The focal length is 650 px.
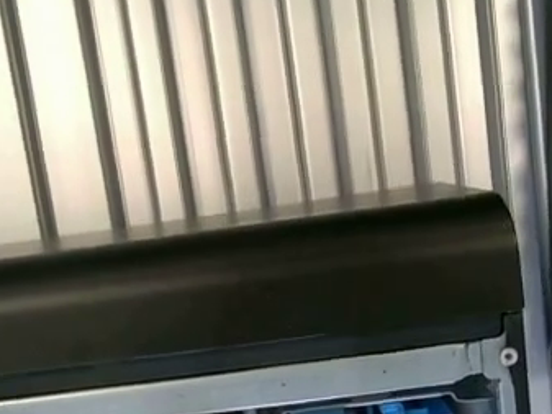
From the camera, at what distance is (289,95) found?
0.340m

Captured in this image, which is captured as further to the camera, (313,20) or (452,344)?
(313,20)

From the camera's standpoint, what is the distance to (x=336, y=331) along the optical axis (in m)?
0.173

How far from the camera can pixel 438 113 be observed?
341 mm

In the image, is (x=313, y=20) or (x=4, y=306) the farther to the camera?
(x=313, y=20)

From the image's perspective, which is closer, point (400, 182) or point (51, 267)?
point (51, 267)

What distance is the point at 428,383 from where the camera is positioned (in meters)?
0.175

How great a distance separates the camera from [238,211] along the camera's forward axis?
1.127 ft

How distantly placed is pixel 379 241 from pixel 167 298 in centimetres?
5.9

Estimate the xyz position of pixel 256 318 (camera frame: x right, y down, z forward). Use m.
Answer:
(-0.005, 0.030, 0.173)

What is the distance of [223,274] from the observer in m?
0.174

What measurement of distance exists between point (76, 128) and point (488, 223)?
0.783 ft

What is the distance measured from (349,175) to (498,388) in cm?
18.1

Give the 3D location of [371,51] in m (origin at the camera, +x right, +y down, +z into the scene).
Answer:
(0.048, -0.080, 0.339)

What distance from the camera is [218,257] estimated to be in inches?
6.92

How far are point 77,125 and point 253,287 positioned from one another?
20.7 centimetres

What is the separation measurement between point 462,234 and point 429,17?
19.6 centimetres

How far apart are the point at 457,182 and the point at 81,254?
22.3cm

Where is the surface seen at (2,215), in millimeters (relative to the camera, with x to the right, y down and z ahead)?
(-149, 4, 346)

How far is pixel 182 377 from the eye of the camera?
0.176m

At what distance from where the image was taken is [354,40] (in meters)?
0.338
